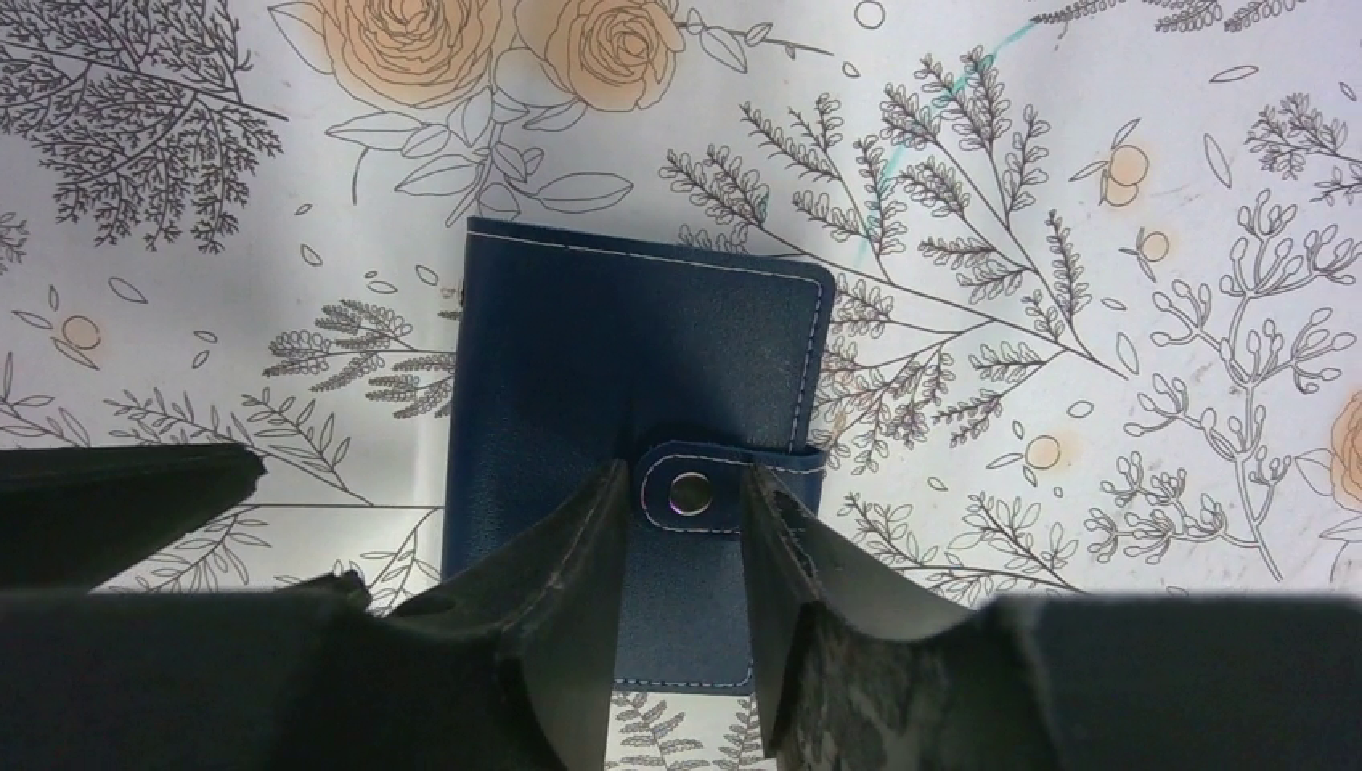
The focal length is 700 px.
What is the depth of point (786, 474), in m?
0.159
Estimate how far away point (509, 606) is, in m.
0.074
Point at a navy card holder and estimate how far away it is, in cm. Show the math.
Location: (640, 346)
Edge pixels: (451, 445), (822, 477)
Size in the image = sqrt((822 - 451)^2 + (477 - 445)^2) = 372 px
Actual size ≈ 8.5 cm
Distance = focal length * actual size / size in the image = 700 * 8.5 / 372 = 16.0 cm
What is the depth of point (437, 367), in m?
0.157
